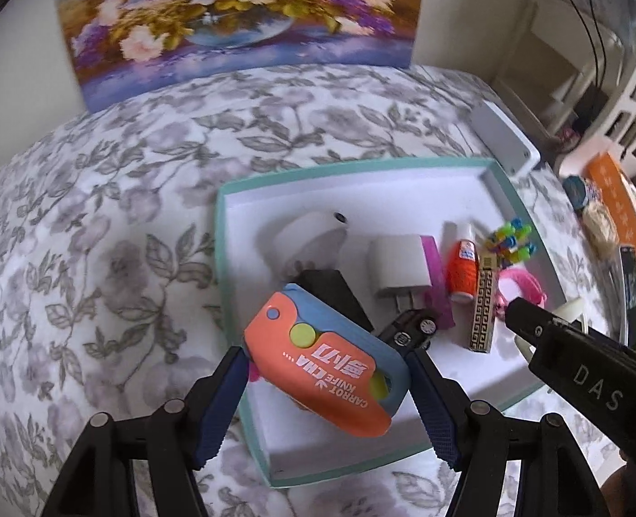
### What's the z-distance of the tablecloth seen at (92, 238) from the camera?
22.8 centimetres

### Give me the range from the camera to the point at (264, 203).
24.4 centimetres

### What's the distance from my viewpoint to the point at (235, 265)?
21.7 centimetres

